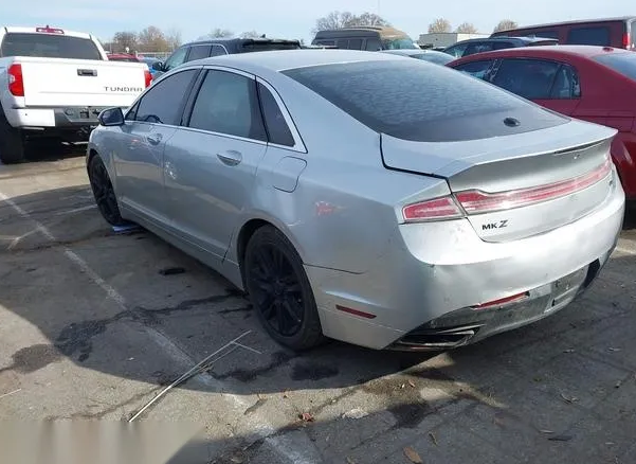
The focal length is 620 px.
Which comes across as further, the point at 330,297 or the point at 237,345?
the point at 237,345

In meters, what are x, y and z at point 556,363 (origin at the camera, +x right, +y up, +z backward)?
(1.28, -0.71, -3.29)

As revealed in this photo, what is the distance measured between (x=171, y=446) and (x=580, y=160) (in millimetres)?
2381

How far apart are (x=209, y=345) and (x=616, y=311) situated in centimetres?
254

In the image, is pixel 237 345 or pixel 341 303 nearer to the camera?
pixel 341 303

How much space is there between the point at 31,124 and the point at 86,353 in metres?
6.17

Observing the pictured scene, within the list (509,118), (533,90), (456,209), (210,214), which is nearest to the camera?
(456,209)

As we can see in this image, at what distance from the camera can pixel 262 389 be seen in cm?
318

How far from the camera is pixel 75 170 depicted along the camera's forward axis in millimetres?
9166

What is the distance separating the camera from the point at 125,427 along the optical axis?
2911 mm

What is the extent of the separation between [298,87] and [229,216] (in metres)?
0.89

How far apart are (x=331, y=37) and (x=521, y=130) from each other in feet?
54.8

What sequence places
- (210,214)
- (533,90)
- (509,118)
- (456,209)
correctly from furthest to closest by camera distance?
1. (533,90)
2. (210,214)
3. (509,118)
4. (456,209)

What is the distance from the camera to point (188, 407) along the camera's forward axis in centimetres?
304

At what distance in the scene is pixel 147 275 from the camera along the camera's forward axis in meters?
4.80

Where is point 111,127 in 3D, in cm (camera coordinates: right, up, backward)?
(-185, 94, -556)

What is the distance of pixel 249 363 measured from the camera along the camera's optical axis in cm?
343

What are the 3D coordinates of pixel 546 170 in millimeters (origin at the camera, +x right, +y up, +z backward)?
(1067, 289, -2860)

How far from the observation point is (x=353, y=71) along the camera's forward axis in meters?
3.69

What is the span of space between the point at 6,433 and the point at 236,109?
218cm

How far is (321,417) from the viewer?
292cm

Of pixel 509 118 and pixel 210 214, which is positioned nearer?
pixel 509 118

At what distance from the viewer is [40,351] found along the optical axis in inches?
144
